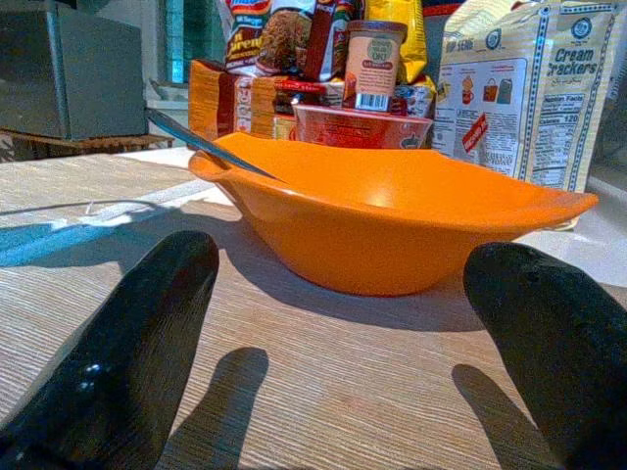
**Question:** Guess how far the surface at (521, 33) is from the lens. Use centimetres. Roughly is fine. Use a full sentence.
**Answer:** The surface at (521, 33) lies at roughly 30cm from the camera.

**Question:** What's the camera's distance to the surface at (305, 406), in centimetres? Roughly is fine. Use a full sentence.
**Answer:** The depth of the surface at (305, 406) is 12cm.

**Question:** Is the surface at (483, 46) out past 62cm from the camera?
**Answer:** nope

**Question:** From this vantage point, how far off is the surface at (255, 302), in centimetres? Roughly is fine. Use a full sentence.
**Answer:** Along the camera's viewing axis, the surface at (255, 302) is 17cm out.

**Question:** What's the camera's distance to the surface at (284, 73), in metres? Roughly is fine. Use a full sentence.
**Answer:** The range from the camera to the surface at (284, 73) is 0.49m.

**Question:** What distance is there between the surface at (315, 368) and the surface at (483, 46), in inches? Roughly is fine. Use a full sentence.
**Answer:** From the surface at (315, 368) to the surface at (483, 46) it is 13in.

